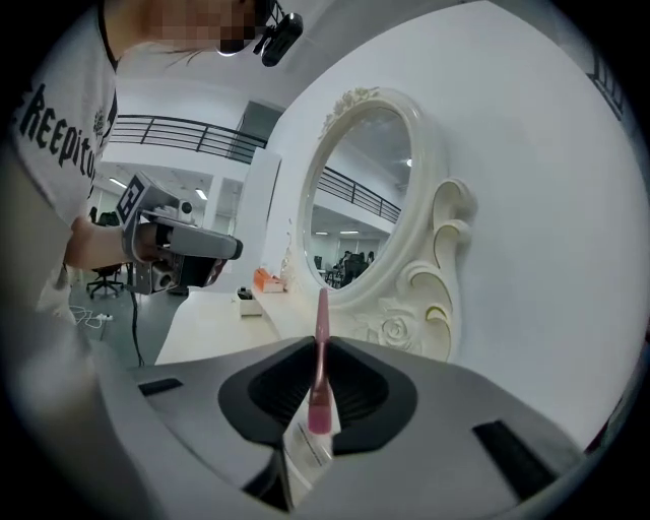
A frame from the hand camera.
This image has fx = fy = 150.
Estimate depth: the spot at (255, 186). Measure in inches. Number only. 47.4
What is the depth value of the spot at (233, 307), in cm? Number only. 56.7
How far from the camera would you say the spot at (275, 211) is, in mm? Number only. 1065
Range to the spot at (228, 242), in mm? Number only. 150
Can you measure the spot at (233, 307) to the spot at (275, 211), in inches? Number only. 29.2
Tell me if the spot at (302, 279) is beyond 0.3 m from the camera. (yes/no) Yes
